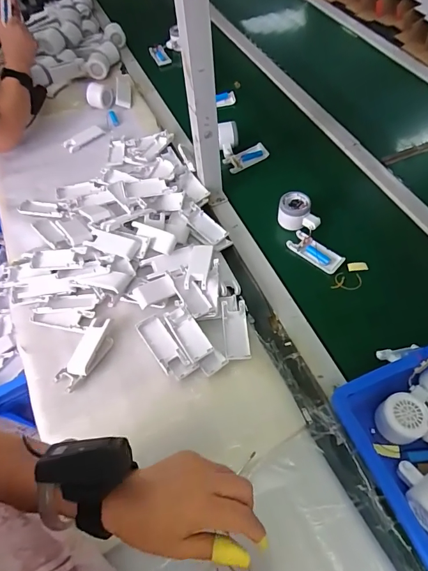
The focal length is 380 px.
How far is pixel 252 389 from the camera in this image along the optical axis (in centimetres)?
55.6

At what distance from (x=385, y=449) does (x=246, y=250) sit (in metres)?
0.40

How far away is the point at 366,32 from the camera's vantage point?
1186mm

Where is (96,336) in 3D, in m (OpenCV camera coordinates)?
(-0.190, 0.082, 0.618)

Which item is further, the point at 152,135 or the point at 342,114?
the point at 342,114

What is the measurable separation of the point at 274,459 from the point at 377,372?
0.18 meters

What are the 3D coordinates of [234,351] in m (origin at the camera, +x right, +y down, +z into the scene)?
(0.032, 0.102, 0.588)

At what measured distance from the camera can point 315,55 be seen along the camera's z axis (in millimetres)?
1247

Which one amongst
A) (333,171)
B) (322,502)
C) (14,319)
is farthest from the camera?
(333,171)

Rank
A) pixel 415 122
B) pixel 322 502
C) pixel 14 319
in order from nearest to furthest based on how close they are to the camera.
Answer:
pixel 322 502 → pixel 14 319 → pixel 415 122

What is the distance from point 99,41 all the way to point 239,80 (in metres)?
0.45

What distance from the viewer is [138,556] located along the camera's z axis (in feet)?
1.56

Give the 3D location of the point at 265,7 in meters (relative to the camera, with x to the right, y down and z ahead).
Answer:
(0.183, -0.989, 1.358)

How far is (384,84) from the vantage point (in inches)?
43.22

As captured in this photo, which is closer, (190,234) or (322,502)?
(322,502)

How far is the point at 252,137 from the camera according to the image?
0.89m

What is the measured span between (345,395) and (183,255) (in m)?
0.35

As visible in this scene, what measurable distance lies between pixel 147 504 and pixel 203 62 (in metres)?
0.58

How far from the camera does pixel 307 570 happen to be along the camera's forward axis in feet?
1.45

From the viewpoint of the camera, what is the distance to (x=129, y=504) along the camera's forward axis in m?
0.32

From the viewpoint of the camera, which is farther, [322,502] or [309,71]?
[309,71]

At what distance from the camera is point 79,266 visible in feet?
2.17

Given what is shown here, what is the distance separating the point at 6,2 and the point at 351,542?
122.3 centimetres
